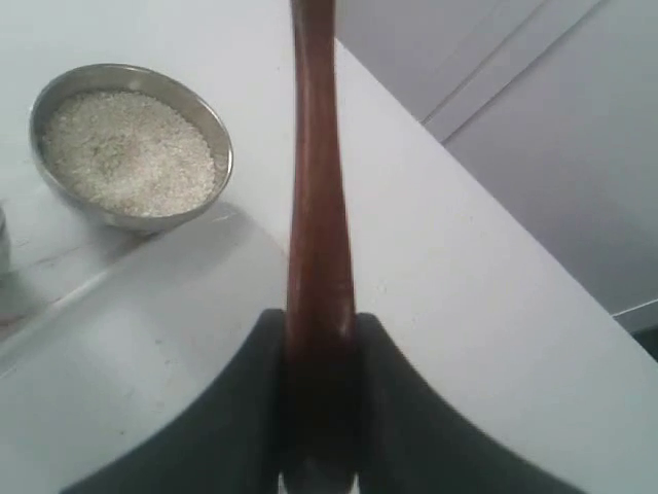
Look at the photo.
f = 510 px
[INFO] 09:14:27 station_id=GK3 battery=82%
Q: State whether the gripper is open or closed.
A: The gripper is closed on something.
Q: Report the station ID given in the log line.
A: The station ID is GK3.
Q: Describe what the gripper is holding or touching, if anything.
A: A long, glossy brown utensil
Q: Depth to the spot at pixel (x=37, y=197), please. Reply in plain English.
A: 398 millimeters.
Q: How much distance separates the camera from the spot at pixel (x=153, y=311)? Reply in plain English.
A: Roughly 393 millimeters.
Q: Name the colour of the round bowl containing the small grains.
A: Silver
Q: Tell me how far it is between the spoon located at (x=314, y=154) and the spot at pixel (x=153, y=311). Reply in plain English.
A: That's roughly 324 millimeters.
